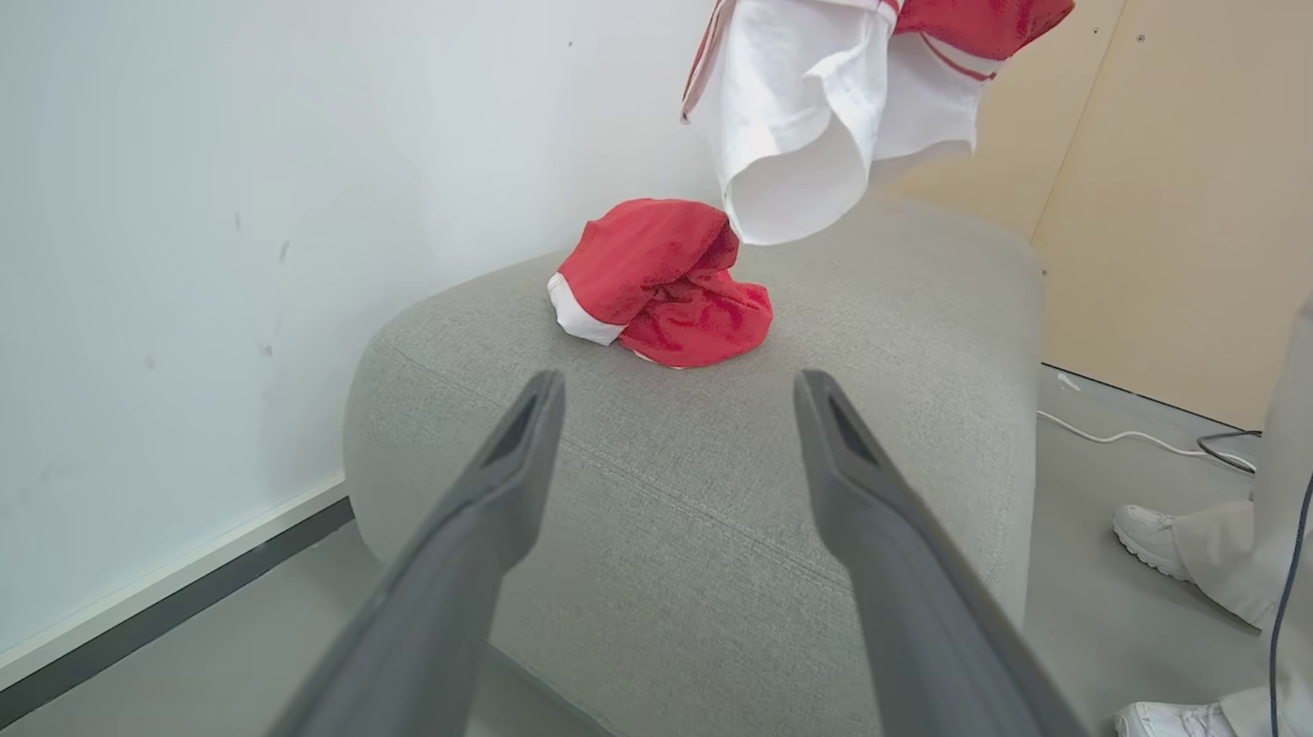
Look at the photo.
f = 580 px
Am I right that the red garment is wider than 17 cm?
No
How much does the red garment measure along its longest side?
About 17.8 cm
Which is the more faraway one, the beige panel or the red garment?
The beige panel
